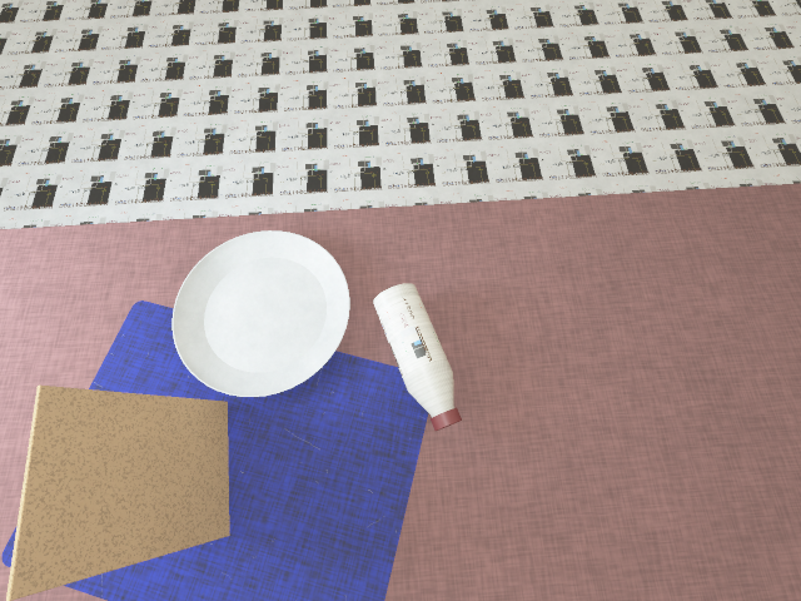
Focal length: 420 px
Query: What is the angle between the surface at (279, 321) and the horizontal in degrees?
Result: 0 degrees.
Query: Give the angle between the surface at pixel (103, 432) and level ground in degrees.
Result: 68 degrees.
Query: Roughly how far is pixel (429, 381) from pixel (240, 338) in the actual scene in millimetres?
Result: 226 millimeters.
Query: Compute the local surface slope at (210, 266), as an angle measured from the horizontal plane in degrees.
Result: 30 degrees.
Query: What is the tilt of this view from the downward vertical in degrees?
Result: 21 degrees.
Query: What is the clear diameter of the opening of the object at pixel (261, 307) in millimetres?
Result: 200 millimeters.
